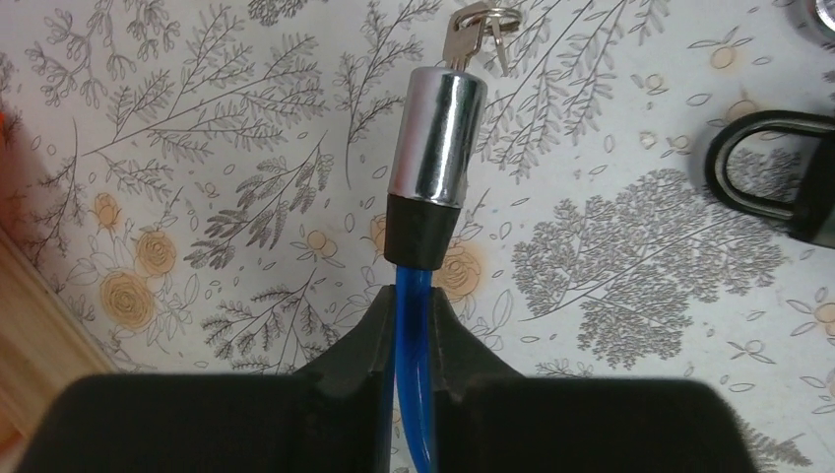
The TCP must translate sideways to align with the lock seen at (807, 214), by 15.2 cm to the right.
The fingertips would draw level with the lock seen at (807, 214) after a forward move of 3.1 cm.
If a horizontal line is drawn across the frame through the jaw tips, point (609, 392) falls below it.
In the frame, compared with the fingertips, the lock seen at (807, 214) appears higher.
